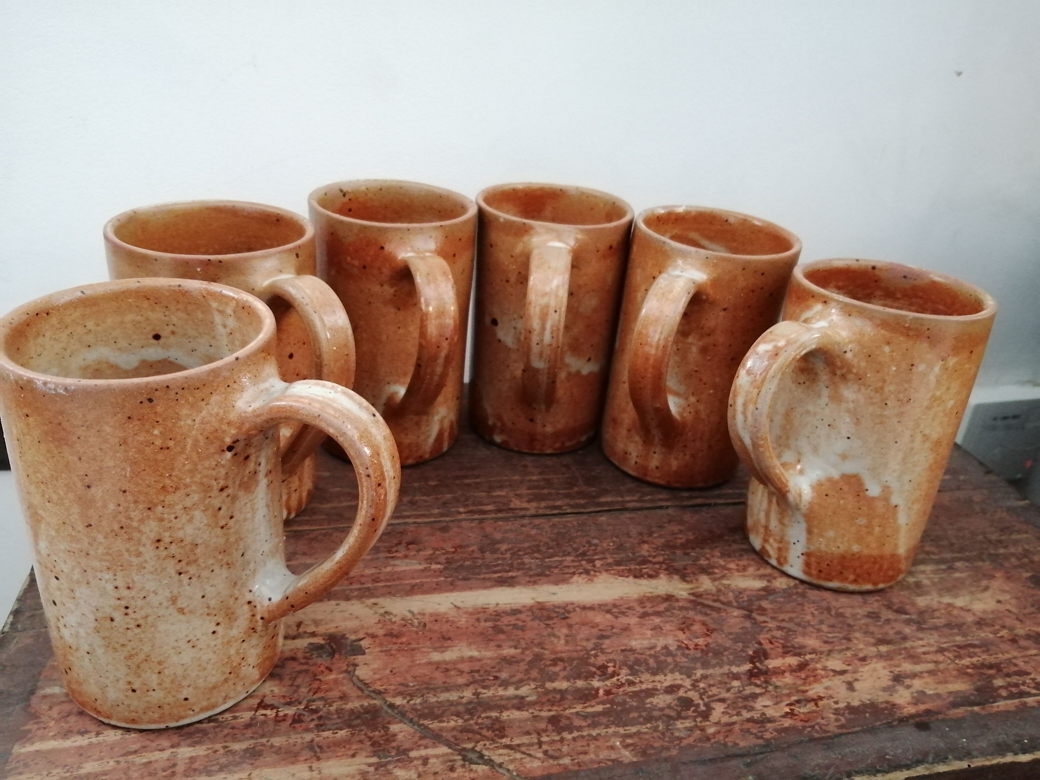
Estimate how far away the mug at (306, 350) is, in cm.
33.2
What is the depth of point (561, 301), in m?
0.366
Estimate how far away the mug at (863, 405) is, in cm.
33.9
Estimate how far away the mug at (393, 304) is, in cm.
38.5
